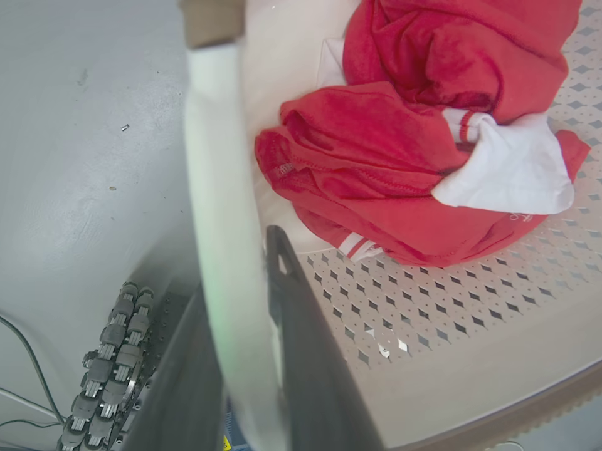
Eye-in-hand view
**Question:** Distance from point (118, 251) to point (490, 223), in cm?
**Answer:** 41.9

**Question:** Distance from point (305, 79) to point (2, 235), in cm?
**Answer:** 43.4

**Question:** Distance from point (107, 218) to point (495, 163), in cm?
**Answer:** 41.4

